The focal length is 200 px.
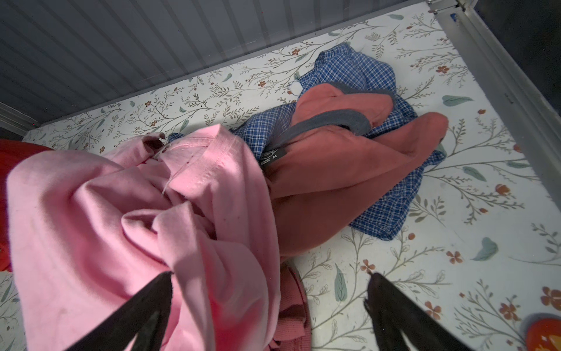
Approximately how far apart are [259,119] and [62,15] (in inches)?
20.04

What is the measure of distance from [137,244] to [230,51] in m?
0.463

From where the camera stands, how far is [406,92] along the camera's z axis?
28.6cm

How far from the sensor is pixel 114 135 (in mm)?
471

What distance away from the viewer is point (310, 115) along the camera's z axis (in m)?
0.219

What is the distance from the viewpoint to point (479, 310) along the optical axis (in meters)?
0.179

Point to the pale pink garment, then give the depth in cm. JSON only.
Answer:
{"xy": [91, 213], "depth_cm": 12.8}

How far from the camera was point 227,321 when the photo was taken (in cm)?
12.7

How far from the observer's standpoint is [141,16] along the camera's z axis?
400 millimetres

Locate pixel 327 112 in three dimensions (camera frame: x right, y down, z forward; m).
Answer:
(0.058, -0.056, 0.200)

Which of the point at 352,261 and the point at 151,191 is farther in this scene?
the point at 352,261

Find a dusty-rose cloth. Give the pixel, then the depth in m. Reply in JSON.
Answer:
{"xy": [328, 182], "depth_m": 0.195}

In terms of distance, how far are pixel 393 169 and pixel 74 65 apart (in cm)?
72.0

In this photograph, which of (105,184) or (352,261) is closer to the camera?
(105,184)

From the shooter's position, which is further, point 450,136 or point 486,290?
point 450,136

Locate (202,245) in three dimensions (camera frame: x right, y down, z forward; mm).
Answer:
(-40, 41, 116)

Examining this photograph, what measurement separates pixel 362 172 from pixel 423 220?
98 mm

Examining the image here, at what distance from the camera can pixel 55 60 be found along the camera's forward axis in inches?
18.85

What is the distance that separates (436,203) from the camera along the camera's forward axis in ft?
0.726
